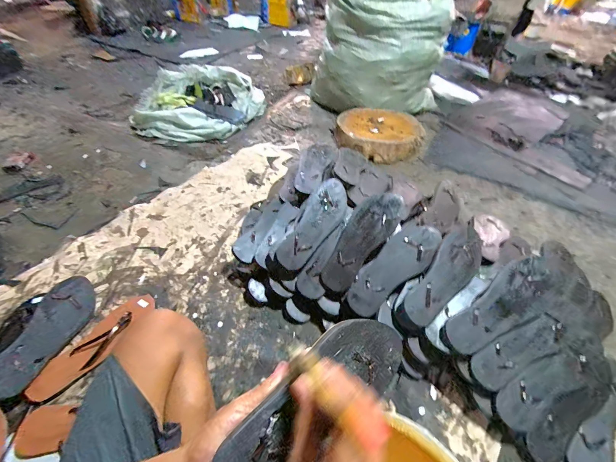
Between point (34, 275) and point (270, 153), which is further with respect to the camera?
point (270, 153)

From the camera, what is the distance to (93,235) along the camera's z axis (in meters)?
0.825

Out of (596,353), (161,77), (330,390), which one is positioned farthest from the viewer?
(161,77)

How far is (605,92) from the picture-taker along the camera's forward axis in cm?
173.3

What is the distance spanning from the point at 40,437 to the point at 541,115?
2.125m

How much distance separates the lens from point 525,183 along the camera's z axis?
1.130 m

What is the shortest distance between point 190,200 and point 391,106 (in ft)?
3.255

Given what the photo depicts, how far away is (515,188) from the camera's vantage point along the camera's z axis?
1.103 m

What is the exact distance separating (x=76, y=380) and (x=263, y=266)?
42.3 centimetres

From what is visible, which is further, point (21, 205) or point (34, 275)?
point (21, 205)

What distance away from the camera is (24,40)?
6.138 ft

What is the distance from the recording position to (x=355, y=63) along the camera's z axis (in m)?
1.278

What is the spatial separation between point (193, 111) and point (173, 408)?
1231 millimetres

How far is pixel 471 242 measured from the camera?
0.614m

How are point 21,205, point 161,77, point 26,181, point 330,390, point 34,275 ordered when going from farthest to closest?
point 161,77 → point 26,181 → point 21,205 → point 34,275 → point 330,390

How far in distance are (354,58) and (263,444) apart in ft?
4.594

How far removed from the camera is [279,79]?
1.927 meters

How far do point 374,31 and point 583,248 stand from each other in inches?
42.35

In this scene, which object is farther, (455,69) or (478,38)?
(478,38)

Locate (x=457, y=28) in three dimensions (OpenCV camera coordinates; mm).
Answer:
(1041, -1404, 1993)

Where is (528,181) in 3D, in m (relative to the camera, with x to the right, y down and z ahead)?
(0.876, -0.196, 1.140)

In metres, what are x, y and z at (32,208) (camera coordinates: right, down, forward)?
(-0.856, -0.071, 0.894)

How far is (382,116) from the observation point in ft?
4.258
